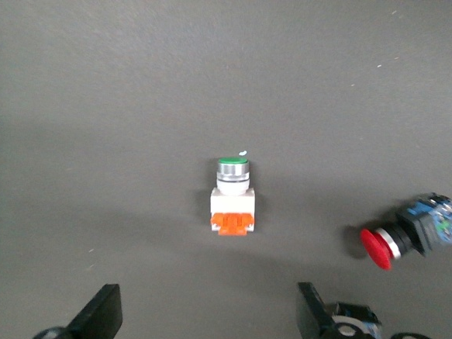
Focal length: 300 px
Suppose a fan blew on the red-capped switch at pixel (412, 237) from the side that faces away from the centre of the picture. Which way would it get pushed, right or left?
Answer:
Left.
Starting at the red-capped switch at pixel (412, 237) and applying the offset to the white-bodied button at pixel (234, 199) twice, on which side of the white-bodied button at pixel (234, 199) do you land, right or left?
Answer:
Left.
